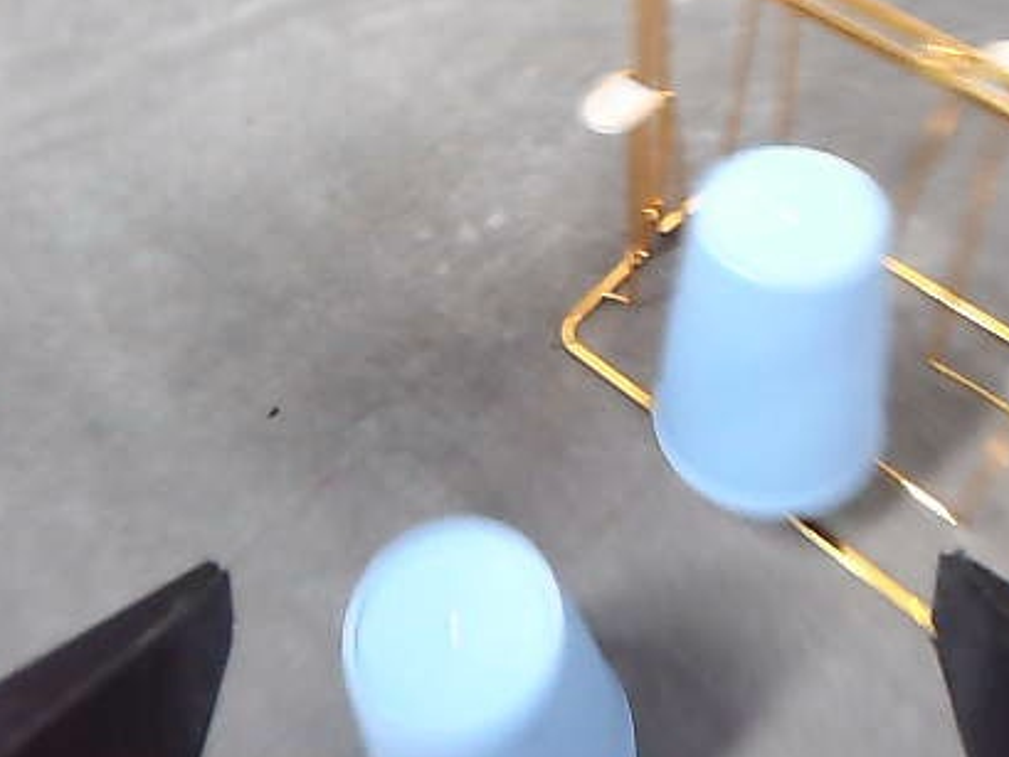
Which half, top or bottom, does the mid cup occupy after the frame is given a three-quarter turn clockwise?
Top

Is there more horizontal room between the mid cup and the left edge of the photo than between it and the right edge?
Yes

